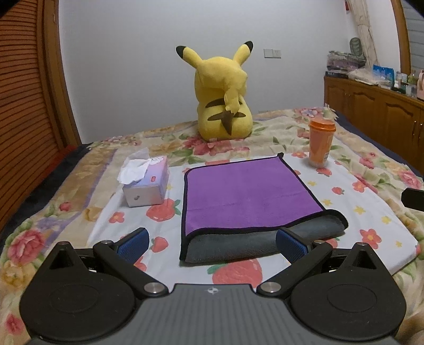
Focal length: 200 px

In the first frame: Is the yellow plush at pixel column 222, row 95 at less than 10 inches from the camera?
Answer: No.
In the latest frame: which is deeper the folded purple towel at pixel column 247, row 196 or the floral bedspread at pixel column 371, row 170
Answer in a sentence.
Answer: Between the floral bedspread at pixel column 371, row 170 and the folded purple towel at pixel column 247, row 196, the one that lies farther from the camera is the floral bedspread.
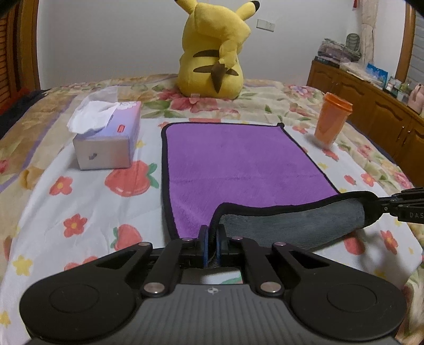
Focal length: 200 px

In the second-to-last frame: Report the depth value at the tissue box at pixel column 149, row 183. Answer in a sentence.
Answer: The tissue box at pixel column 149, row 183 sits 16.1 inches from the camera.
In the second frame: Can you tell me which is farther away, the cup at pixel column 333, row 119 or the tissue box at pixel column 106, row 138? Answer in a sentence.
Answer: Out of the cup at pixel column 333, row 119 and the tissue box at pixel column 106, row 138, the one further from the camera is the cup.
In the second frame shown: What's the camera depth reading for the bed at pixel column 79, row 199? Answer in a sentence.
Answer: From where the picture was taken, the bed at pixel column 79, row 199 is about 8.3 inches away.
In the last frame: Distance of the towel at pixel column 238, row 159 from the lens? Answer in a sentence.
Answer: The camera is separated from the towel at pixel column 238, row 159 by 12.7 inches.
